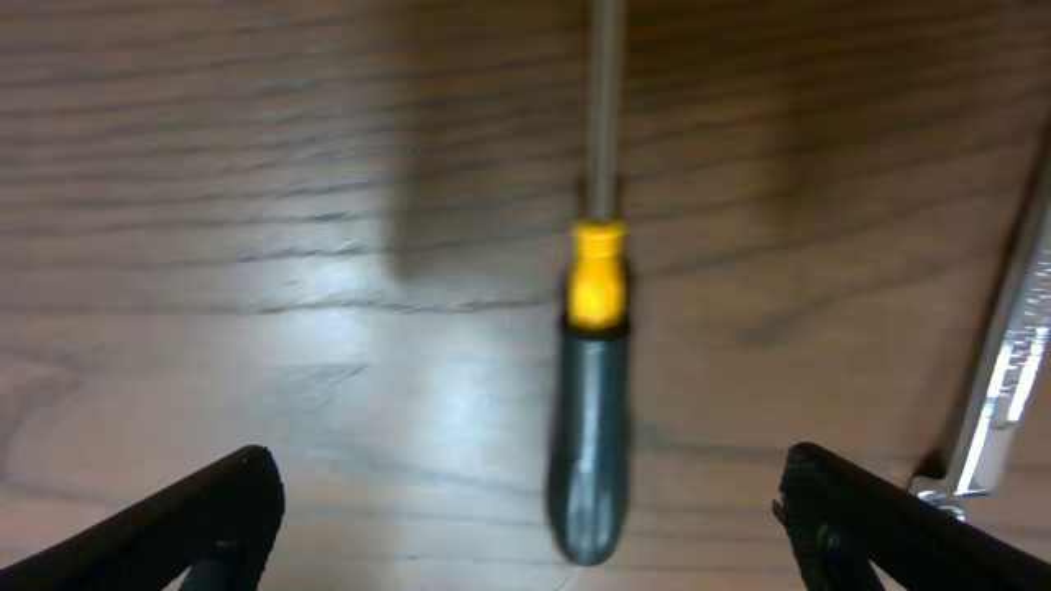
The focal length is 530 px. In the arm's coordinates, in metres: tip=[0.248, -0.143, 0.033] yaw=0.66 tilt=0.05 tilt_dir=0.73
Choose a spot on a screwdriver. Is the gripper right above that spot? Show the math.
Screwdriver: pixel (588, 450)
Going straight down, the gripper lands at: (512, 350)
Gap right in the picture: about 0.019 m
Gap up in the picture: about -0.018 m
Picture right, in the arm's axes = (cos(yaw), sin(yaw)) = (cos(0.66), sin(0.66)) = (0.790, 0.613)
Picture up, in the arm's axes = (-sin(yaw), cos(yaw)) = (-0.613, 0.790)
Move = gap right * picture right + gap up * picture up = 0.019 * (0.790, 0.613) + (-0.018) * (-0.613, 0.790) = (0.026, -0.003) m
Goal = tip + move = (0.248, -0.143) + (0.026, -0.003) = (0.274, -0.146) m
Length of the move = sqrt(0.026^2 + (-0.003)^2) = 0.026 m
Lined up (within 0.02 m)? 0.026 >= 0.02, so no
